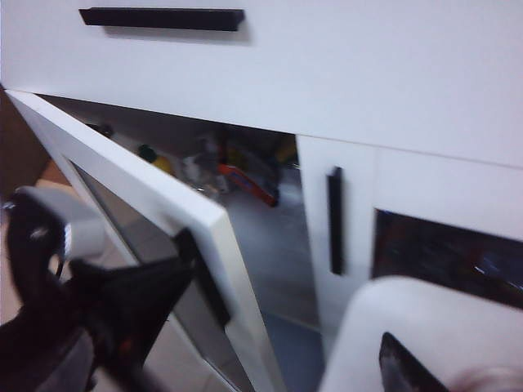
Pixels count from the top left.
In this picture, the handle at (160, 18) is left of the gripper or right? left
From the end effector's own viewpoint, up or down to point at the handle at (160, 18)? up
Quick check: fingertips to the handle at (160, 18), along the approach axis, how far, in inches? Leave out the unit. 9.5
